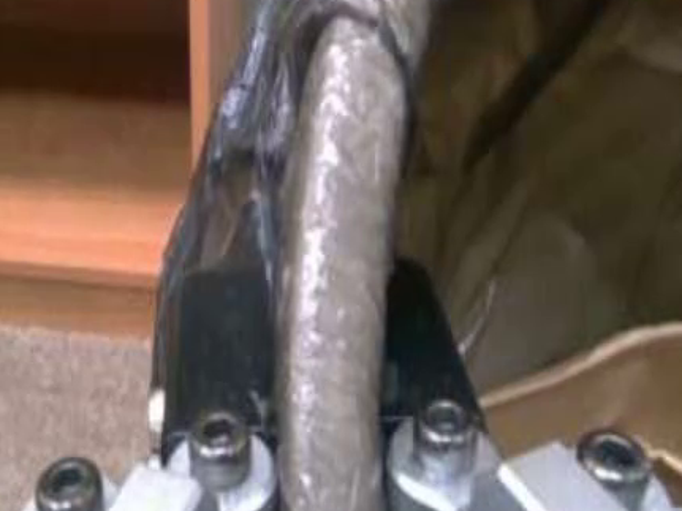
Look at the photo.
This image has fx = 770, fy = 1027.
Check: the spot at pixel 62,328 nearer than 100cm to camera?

yep

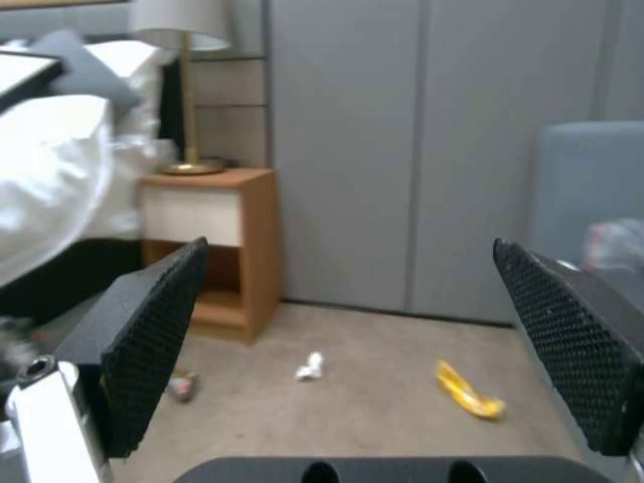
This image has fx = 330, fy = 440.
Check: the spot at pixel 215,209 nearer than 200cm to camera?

yep

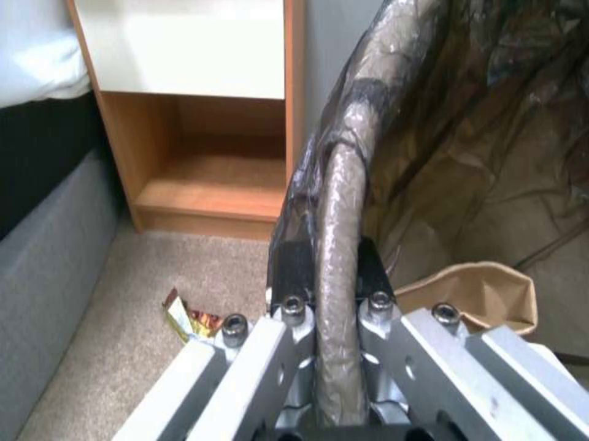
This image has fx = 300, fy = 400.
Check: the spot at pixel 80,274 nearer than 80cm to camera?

yep

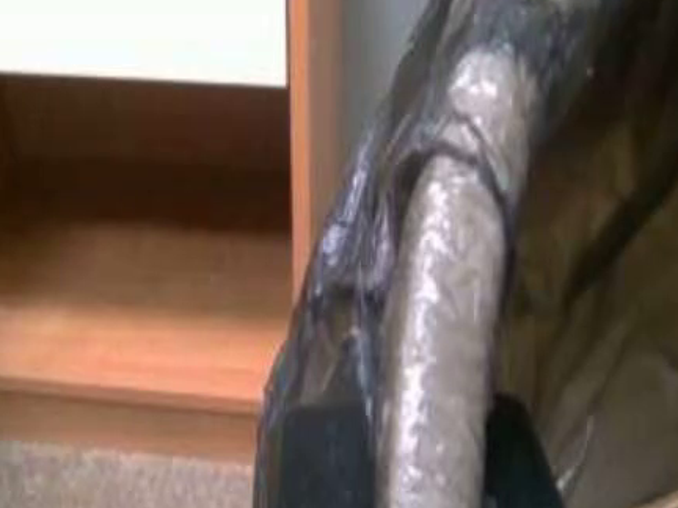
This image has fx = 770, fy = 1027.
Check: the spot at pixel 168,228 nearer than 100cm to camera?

yep

